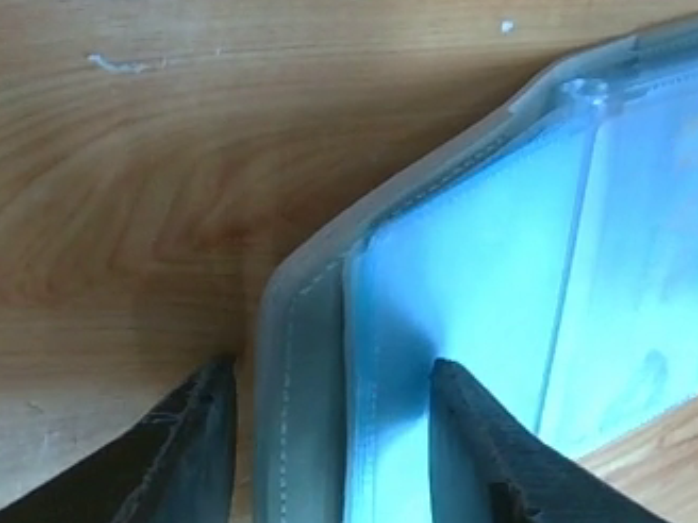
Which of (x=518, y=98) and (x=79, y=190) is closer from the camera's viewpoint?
(x=79, y=190)

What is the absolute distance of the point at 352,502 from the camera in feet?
0.509

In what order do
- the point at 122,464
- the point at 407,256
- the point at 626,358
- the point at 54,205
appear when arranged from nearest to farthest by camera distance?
the point at 122,464
the point at 54,205
the point at 407,256
the point at 626,358

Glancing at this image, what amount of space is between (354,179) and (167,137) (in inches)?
1.38

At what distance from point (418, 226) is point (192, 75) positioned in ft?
0.136

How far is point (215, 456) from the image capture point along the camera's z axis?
119 millimetres

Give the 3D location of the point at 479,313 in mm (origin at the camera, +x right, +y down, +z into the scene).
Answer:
(23, 9, 162)

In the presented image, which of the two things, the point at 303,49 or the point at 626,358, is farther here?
the point at 626,358

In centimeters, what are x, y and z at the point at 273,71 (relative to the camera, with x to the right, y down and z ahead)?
(-1.1, -2.7, 12.9)

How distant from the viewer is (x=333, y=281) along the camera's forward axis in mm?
134

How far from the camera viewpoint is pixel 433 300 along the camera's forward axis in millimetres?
151

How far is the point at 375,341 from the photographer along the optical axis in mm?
144

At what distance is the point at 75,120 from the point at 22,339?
32mm

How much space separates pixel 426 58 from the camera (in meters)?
0.145

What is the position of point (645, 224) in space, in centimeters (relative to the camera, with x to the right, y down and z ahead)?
(6.1, -0.8, 18.8)

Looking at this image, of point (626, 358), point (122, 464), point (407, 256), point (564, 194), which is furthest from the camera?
point (626, 358)

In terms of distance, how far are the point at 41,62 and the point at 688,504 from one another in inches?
11.08

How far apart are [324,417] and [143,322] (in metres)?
0.032

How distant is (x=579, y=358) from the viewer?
0.194 metres

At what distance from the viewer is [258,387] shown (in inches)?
5.42

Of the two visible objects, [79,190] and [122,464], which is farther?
[79,190]

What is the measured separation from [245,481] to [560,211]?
77mm

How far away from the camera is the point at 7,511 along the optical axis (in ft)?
0.275
